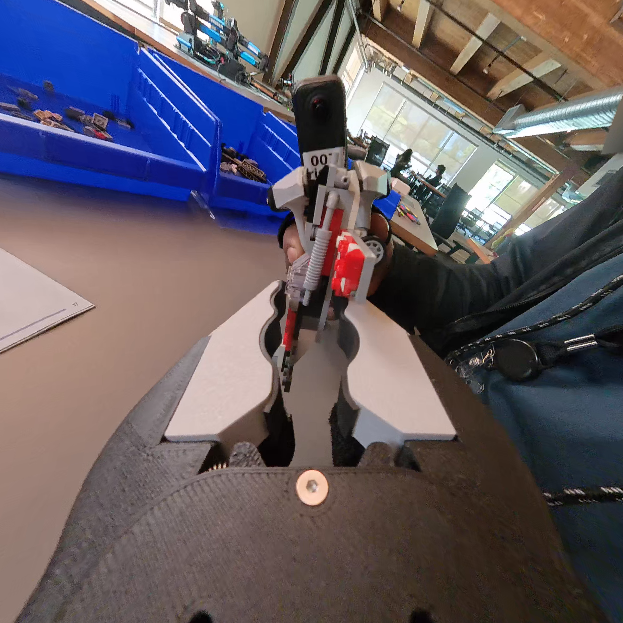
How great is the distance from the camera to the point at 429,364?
83mm

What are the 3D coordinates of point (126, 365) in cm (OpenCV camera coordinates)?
(-11.5, 3.4, 16.3)

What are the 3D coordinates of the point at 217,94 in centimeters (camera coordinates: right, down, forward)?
(-17.5, -40.3, 48.6)

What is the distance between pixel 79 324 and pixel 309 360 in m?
0.17

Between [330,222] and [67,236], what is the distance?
8.93 inches

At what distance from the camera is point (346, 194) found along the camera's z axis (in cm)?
12.1

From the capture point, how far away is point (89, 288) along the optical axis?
0.19 meters

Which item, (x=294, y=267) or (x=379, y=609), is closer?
(x=379, y=609)

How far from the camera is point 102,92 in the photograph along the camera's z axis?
40.3cm

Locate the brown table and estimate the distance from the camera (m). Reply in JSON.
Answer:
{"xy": [118, 337], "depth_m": 0.173}

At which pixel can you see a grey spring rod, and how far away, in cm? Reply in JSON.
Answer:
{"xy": [317, 256], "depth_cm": 12.1}

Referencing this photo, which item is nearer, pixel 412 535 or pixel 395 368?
pixel 412 535

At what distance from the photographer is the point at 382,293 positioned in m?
0.31

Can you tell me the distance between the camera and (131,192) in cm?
29.4

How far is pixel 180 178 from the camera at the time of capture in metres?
0.30

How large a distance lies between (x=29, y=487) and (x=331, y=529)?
14.3 centimetres

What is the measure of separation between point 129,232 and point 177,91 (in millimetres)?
216

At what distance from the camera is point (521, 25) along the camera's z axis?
3.19 m

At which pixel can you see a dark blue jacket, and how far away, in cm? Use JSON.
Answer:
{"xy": [556, 387], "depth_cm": 18.9}

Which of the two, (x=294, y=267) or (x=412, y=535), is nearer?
(x=412, y=535)

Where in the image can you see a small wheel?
(374,248)
